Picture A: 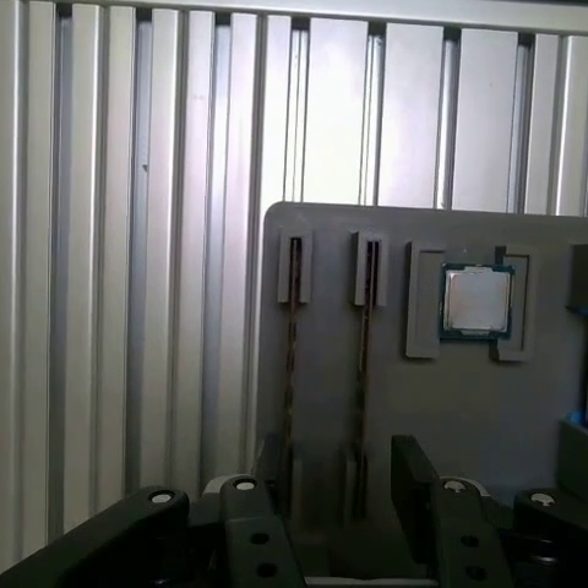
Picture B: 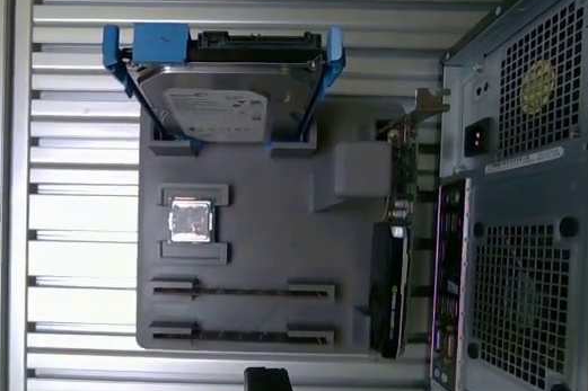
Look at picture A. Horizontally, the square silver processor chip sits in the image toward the right.
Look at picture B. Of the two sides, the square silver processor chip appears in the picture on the left.
